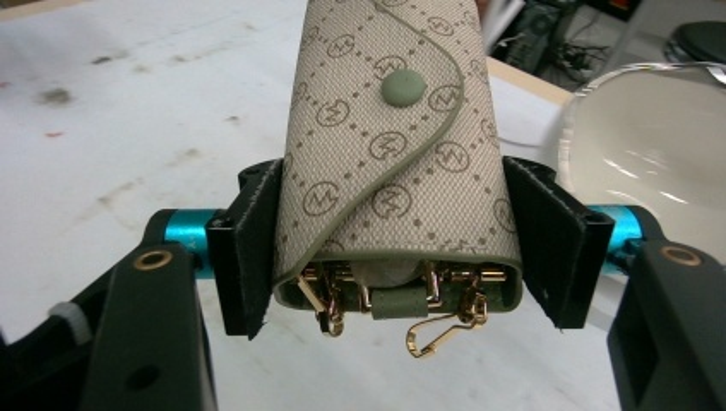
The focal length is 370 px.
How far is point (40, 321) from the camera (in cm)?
19.8
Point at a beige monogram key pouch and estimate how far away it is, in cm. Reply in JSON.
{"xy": [394, 201], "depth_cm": 8.8}
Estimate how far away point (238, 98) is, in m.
0.343
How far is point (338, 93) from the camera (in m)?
0.101
